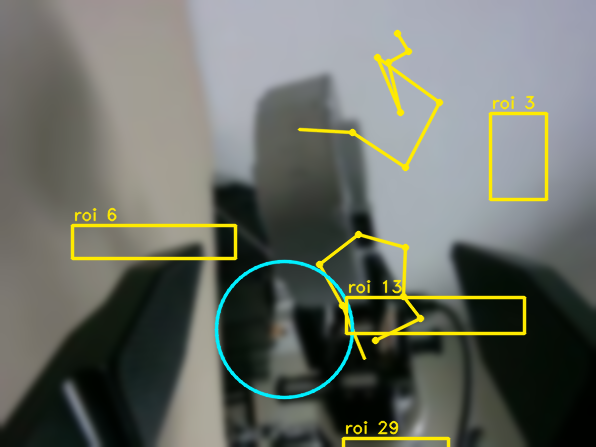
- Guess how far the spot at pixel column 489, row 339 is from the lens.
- approx. 3.4 inches
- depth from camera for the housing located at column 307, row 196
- approx. 3.9 inches
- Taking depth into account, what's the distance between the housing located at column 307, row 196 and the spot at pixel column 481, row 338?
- approx. 2.2 inches
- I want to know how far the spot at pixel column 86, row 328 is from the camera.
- approx. 2.5 inches
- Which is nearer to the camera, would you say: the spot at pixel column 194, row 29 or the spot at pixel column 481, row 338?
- the spot at pixel column 481, row 338
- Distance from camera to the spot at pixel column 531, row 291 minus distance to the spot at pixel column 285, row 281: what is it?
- approx. -1.7 inches
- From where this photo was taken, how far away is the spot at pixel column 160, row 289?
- approx. 2.8 inches
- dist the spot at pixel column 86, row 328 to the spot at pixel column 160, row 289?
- approx. 0.5 inches
